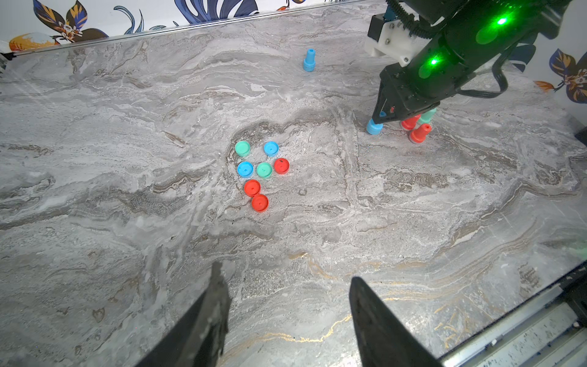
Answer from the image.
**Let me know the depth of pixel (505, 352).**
10.3 inches

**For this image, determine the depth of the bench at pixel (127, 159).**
13.5 inches

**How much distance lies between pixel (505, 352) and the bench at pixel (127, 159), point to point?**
23.5 inches

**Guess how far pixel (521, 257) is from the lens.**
12.3 inches

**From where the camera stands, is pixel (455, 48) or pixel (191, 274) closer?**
pixel (455, 48)

